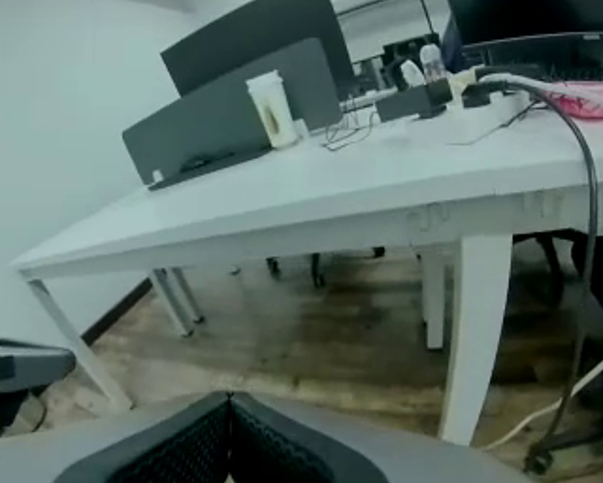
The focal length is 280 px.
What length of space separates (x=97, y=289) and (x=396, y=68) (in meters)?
3.10

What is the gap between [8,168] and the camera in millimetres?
1037

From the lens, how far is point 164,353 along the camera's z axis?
1233 mm

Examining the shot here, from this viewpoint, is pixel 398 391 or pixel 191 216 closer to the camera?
pixel 191 216

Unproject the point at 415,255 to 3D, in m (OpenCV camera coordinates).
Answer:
(0.585, 0.070, 1.463)

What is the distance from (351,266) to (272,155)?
0.97m

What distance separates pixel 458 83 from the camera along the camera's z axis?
2.291 ft

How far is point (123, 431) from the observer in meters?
0.06

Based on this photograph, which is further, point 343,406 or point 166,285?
point 166,285

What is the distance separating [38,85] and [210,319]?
184.5 cm

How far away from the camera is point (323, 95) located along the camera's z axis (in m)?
0.73

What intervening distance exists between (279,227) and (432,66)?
1.06m

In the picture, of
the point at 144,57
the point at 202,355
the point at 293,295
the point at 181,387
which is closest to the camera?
the point at 181,387

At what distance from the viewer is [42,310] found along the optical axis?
3.782 feet

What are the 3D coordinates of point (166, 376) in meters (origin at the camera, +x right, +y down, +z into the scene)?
(-0.578, 0.606, 1.094)

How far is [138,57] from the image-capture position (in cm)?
199.1

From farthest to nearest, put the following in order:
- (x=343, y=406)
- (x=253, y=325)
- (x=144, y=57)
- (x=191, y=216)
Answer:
(x=144, y=57)
(x=253, y=325)
(x=343, y=406)
(x=191, y=216)

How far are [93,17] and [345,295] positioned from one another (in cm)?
276.2

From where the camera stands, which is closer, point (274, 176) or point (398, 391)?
point (274, 176)

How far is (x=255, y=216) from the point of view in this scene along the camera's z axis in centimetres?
29.3

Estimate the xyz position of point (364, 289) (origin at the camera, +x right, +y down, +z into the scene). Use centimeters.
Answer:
(29.7, 22.2, 133.9)

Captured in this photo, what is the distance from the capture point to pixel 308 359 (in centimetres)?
104.2

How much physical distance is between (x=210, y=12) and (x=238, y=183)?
141.81 inches
